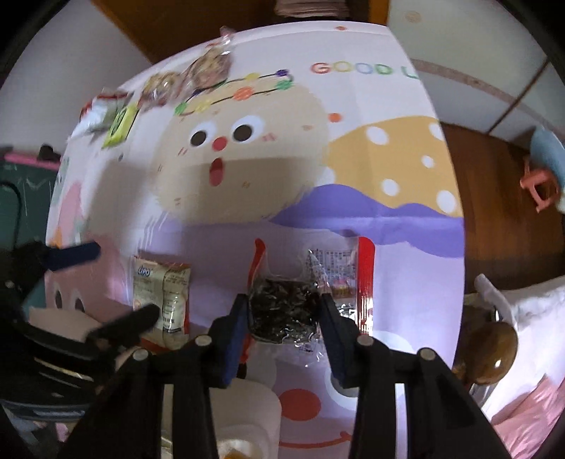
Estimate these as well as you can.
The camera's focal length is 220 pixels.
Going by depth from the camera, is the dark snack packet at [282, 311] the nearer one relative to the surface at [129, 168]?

yep

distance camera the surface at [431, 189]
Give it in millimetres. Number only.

127

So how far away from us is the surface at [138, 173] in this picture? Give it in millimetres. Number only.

182

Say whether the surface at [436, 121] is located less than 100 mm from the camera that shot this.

nope

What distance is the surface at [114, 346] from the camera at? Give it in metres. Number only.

0.071

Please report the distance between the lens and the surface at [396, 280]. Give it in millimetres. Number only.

126

